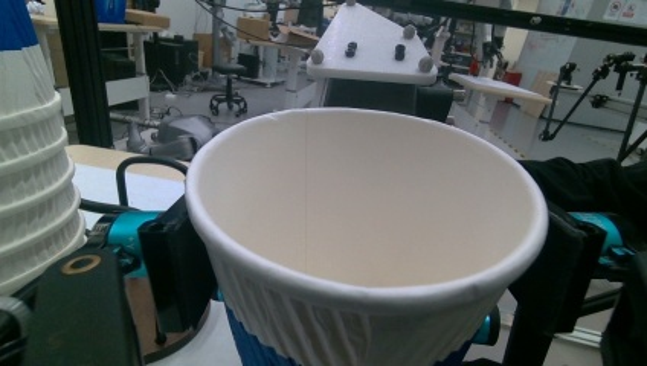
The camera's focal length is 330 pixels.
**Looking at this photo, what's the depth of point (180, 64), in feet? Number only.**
11.0

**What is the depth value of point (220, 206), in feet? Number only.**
0.3

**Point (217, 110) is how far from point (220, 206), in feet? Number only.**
10.7

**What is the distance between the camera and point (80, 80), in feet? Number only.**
4.1

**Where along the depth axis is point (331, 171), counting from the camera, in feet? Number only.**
0.4

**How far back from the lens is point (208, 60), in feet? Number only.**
11.6

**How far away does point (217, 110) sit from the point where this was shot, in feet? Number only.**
10.2

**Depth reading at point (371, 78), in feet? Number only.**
0.5

